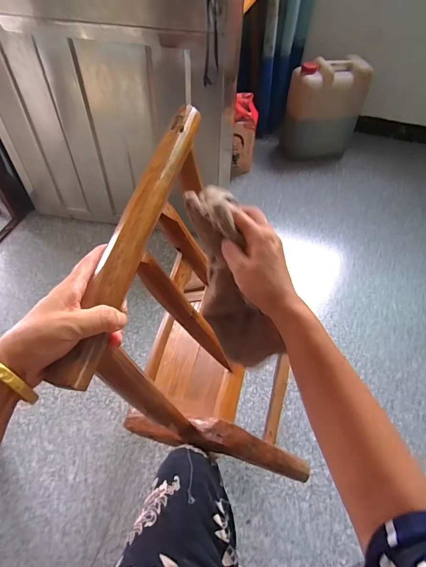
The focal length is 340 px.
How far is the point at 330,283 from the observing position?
1.210 metres

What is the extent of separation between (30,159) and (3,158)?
105 mm

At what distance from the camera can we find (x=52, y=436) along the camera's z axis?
86.4cm

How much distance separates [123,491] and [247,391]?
398 mm

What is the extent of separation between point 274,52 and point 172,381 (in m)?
1.473

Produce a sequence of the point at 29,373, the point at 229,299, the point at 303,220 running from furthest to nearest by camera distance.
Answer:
the point at 303,220 > the point at 229,299 > the point at 29,373

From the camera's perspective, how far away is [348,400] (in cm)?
30.0

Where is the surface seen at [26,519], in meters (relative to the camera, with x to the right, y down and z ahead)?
(-0.417, 0.528, 0.750)

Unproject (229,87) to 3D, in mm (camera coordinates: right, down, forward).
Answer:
(44, -518, 886)

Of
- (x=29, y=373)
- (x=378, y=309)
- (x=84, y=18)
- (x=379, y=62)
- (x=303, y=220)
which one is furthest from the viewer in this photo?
(x=379, y=62)

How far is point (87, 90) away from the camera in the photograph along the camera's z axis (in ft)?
3.100

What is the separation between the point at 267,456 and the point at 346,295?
76.0 centimetres

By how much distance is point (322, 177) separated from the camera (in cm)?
157.5

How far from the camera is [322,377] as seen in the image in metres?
0.306

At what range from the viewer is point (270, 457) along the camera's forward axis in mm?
599

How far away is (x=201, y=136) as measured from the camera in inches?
39.94

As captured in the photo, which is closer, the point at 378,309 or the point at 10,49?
the point at 10,49

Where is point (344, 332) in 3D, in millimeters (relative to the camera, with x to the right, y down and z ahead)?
(431, 159, 1098)

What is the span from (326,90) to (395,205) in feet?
1.910

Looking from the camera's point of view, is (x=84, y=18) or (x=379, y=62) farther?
(x=379, y=62)

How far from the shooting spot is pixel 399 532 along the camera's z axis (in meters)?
0.258

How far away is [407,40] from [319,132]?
1.717 ft

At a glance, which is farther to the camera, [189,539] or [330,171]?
[330,171]
